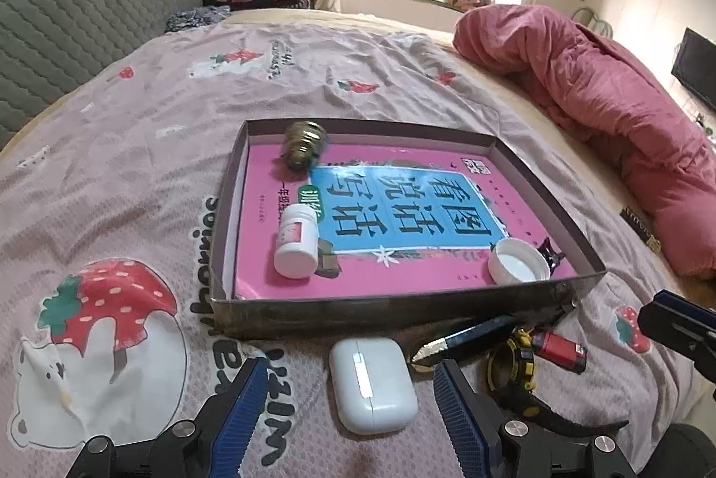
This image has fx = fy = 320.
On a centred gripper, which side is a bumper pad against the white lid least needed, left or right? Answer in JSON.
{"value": "left"}
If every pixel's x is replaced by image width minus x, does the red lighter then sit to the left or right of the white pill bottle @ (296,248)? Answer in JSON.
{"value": "left"}
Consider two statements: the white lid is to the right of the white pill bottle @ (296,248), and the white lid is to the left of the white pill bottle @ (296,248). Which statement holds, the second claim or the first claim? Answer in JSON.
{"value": "the first claim"}
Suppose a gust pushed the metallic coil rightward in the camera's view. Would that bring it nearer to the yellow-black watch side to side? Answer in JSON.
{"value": "yes"}
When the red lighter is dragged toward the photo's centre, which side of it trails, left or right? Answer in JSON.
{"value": "right"}
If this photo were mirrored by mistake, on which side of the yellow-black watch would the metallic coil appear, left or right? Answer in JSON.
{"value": "right"}
